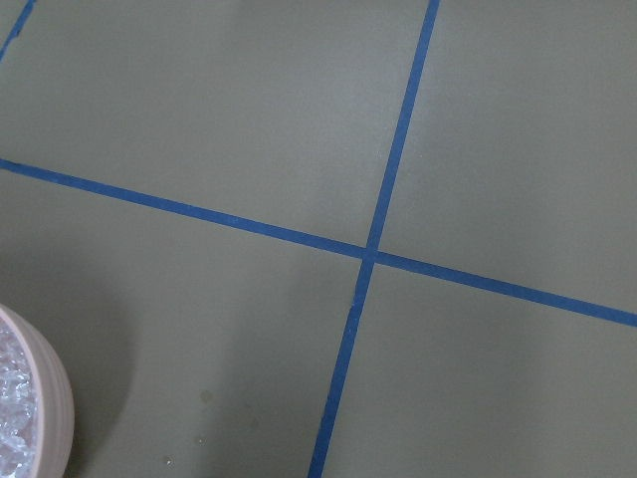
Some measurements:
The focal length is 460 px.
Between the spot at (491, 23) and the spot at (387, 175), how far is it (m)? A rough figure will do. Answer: The spot at (387, 175) and the spot at (491, 23) sit about 0.19 metres from each other.
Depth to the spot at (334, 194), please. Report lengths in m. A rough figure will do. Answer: Seen from the camera, the spot at (334, 194) lies at a depth of 0.40 metres.
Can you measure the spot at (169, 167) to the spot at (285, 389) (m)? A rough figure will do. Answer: Measured in 3D, the distance from the spot at (169, 167) to the spot at (285, 389) is 0.22 metres.
